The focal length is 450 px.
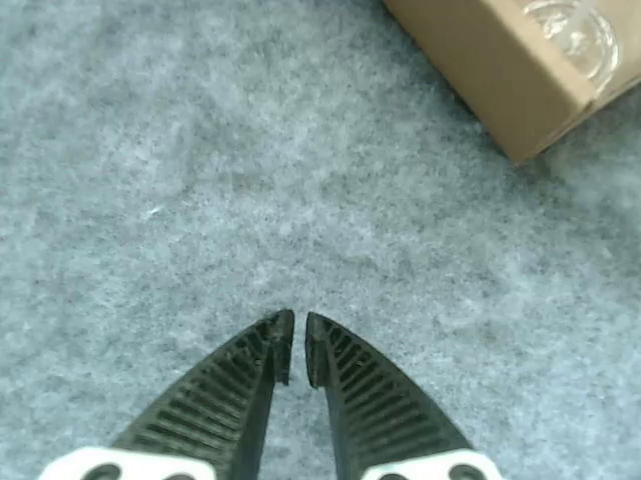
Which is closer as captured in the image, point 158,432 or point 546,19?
point 158,432

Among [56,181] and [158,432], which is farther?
[56,181]

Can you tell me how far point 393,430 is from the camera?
3.35 inches

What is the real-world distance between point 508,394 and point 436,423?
0.057 meters

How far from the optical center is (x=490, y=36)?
112mm

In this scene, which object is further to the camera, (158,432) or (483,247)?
(483,247)

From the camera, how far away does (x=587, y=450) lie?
13.0 cm

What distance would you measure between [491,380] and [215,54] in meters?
0.134

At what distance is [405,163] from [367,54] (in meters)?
0.039

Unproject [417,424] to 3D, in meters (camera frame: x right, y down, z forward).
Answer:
(0.016, 0.035, 0.086)

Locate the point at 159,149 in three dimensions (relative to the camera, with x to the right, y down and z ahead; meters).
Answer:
(-0.056, -0.029, 0.146)

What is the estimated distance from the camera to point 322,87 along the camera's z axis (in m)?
0.147

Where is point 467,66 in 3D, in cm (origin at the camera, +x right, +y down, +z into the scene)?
(3.8, -4.9, 12.8)

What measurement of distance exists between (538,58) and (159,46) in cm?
11.7

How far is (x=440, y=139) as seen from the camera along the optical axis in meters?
0.144

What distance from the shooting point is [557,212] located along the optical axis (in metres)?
0.140

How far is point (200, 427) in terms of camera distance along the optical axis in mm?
84

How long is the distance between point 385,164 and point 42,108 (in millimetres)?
114

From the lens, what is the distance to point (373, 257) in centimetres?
13.9

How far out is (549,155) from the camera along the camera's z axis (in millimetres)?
142

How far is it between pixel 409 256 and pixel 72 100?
121 mm
